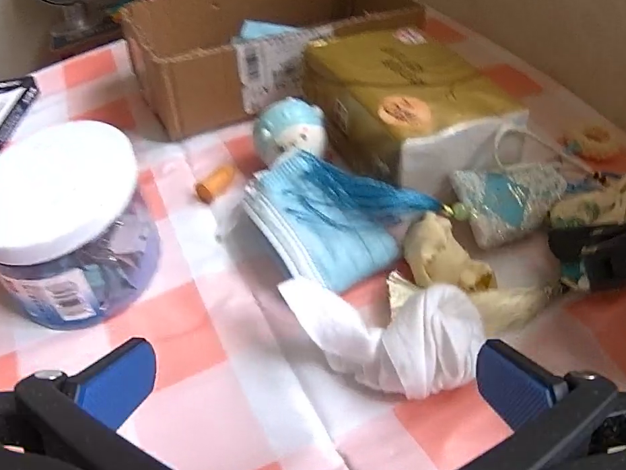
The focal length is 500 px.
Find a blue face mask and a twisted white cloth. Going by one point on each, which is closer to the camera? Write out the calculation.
Blue face mask: pixel (322, 224), depth ≈ 26.2 cm
Twisted white cloth: pixel (410, 345), depth ≈ 20.2 cm
Comparison: 20.2 < 26.2
Answer: twisted white cloth
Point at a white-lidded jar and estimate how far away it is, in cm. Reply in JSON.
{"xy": [60, 204], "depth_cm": 21.7}
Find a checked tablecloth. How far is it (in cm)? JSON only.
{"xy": [201, 332], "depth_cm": 24.7}
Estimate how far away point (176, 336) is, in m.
0.245
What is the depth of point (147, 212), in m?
0.272
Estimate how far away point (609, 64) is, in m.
0.363
